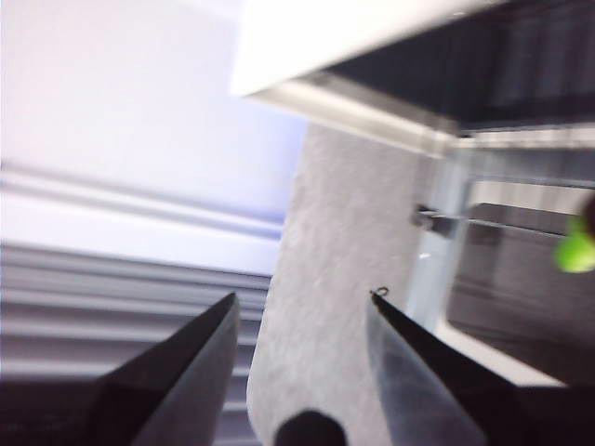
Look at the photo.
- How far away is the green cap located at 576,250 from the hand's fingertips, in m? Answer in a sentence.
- The gap between the jaw tips and the green cap located at 576,250 is about 0.110 meters.
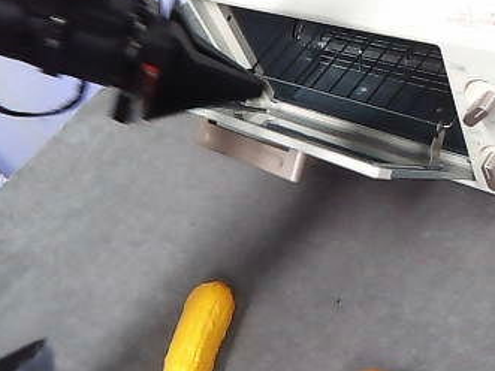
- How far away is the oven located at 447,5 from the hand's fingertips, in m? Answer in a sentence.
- The gap between the jaw tips and the oven located at 447,5 is about 0.421 meters.
